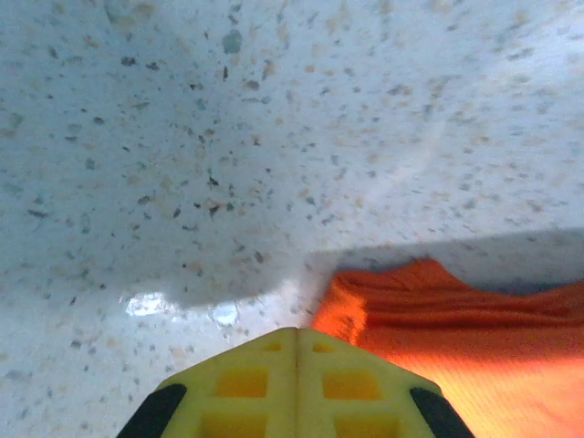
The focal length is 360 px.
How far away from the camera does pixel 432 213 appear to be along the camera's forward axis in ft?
0.358

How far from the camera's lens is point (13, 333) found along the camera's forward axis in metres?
0.088

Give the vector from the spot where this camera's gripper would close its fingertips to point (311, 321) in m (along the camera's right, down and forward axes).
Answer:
(0.005, -0.002, 0.019)

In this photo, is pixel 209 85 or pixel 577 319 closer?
pixel 209 85

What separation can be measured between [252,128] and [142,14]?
0.105 feet

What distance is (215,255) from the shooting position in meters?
0.095

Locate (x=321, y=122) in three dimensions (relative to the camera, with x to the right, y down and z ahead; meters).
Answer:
(0.007, -0.024, 0.090)

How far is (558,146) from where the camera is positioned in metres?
0.113

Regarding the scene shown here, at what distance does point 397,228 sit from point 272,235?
39 mm

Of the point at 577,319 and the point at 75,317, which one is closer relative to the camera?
the point at 75,317

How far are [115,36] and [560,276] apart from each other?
0.549ft

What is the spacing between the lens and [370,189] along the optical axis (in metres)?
0.100

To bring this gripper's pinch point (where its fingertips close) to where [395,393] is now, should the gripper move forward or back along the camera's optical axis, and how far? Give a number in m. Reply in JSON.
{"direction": "back", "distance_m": 0.032}

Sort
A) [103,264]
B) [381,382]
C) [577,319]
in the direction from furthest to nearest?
[577,319] > [103,264] > [381,382]

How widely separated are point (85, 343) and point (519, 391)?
0.127m

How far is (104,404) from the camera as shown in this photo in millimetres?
103

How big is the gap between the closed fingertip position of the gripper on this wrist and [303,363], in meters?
0.023

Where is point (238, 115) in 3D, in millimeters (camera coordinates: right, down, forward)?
(-13, -24, 84)

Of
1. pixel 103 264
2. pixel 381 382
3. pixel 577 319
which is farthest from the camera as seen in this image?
pixel 577 319

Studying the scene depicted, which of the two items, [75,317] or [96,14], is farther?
[75,317]

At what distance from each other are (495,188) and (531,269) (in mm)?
43

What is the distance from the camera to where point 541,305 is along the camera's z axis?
0.119 metres

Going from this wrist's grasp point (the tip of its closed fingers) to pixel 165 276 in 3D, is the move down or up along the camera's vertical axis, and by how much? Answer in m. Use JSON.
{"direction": "up", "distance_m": 0.019}

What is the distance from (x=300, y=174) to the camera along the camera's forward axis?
93 millimetres

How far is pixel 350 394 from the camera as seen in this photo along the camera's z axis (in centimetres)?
7.2

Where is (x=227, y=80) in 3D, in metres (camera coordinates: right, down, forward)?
(-0.015, -0.031, 0.080)
